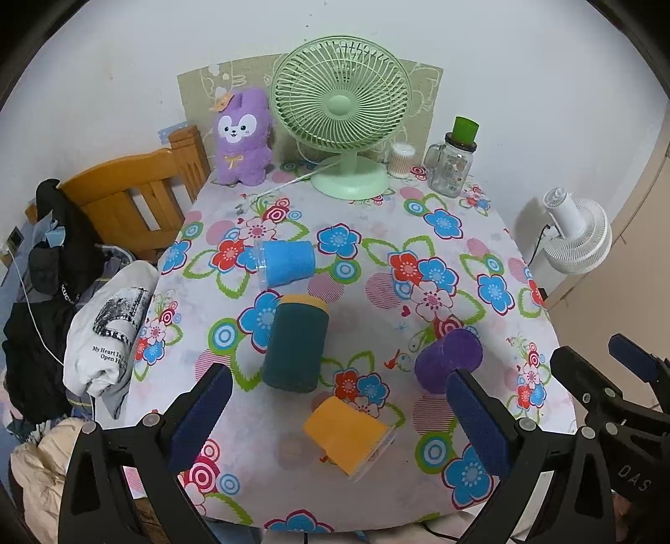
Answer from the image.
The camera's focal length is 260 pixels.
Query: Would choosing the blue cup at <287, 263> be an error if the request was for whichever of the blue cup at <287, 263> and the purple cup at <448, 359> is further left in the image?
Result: No
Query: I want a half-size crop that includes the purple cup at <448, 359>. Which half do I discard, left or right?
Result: Left
